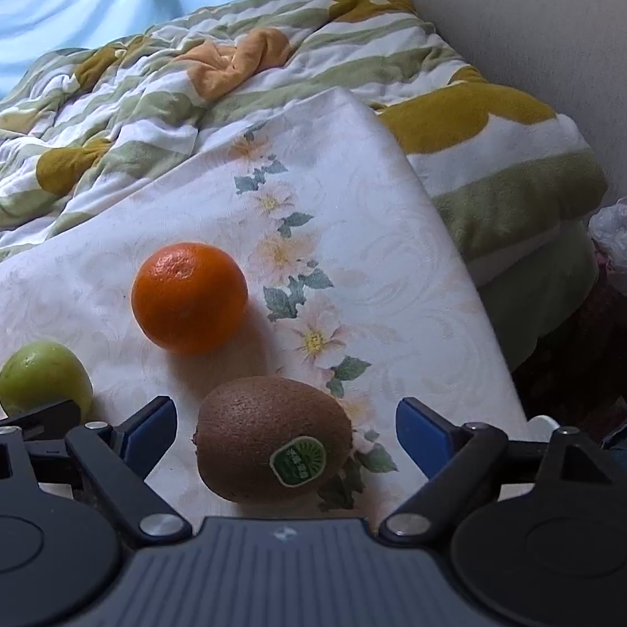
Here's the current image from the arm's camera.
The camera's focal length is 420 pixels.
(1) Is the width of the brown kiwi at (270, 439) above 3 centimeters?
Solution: Yes
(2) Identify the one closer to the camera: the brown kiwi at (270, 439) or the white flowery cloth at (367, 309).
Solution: The brown kiwi
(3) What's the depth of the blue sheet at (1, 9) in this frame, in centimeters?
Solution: 86.3 centimeters
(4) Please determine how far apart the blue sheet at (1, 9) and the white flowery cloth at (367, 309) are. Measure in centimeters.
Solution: 149.9 centimeters
